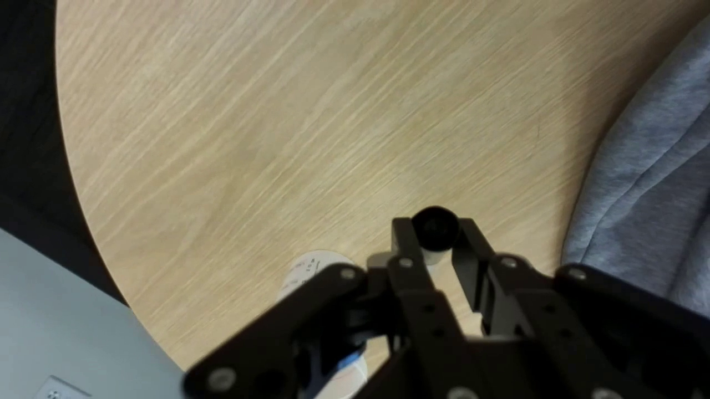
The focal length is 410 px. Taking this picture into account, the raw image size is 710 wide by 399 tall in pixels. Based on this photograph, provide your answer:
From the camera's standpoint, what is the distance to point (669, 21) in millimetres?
255

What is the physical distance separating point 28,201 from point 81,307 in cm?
40.7

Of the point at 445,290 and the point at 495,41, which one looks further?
the point at 445,290

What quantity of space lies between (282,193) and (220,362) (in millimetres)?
258

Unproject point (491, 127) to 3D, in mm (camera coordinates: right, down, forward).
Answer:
(97, -54, 299)

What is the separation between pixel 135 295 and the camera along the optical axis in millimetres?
409

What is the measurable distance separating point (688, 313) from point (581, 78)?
0.22 meters

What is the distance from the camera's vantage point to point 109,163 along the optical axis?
333 millimetres

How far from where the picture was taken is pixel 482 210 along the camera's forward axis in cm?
33.7

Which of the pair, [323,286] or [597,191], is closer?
[323,286]

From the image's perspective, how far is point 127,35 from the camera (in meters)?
0.28

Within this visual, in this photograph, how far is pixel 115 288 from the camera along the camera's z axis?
139.3cm

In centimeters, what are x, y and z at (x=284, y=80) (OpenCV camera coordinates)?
(-5.3, -8.6, 28.9)

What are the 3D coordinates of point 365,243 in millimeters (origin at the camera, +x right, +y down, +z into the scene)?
(6, 38, 361)

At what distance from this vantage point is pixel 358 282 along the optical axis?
117 mm

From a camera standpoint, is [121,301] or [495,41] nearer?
[495,41]

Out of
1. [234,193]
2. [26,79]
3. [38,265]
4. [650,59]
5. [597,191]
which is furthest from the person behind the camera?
[38,265]

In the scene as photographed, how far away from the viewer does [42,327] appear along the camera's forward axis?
3.598 ft

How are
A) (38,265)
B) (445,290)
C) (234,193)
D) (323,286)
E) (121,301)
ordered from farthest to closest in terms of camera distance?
1. (121,301)
2. (38,265)
3. (445,290)
4. (234,193)
5. (323,286)

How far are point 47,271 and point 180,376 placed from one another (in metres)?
0.50

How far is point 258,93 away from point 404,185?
0.13m

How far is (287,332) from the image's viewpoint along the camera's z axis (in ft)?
0.31

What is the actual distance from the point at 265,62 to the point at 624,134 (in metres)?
0.24
